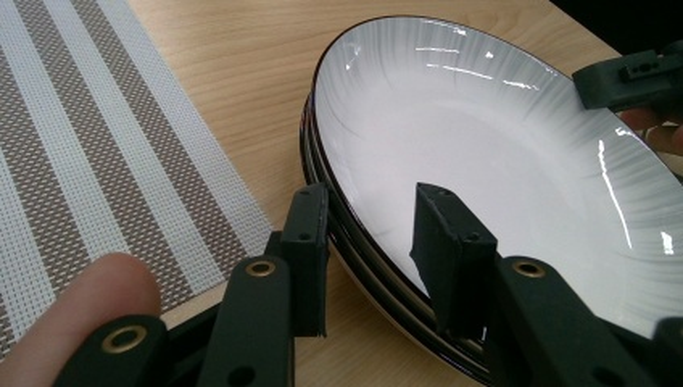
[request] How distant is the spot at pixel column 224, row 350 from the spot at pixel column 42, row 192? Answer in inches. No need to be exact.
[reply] 5
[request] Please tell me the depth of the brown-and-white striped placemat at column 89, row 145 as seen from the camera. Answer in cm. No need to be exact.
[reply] 14
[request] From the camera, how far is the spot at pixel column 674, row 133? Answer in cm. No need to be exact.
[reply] 21
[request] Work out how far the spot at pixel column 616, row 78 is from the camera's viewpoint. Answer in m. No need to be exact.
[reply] 0.18
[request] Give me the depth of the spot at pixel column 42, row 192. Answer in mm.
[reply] 121
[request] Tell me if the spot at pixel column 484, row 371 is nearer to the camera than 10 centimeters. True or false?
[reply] true
